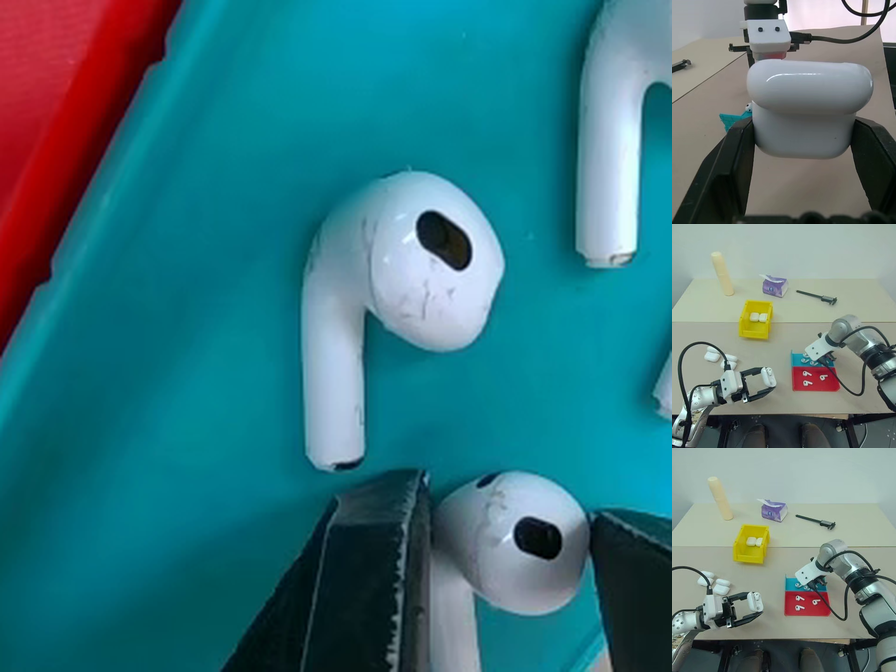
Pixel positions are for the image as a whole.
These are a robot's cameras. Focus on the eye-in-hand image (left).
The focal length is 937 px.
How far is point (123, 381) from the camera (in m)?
0.089
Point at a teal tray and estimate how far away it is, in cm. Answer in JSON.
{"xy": [182, 520], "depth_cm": 9.5}
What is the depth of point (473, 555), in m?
0.094
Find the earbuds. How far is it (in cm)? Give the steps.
Position in the image: (407, 302)
Edge pixels: (304, 379), (473, 203)
Size in pixels = sqrt((473 - 304)^2 + (379 - 203)^2) = 244 px
True size: about 2.3 cm
Distance from the camera = focal length * true size / size in pixels = 937 * 2.3 / 244 = 8.8 cm
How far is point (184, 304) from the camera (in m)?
0.087
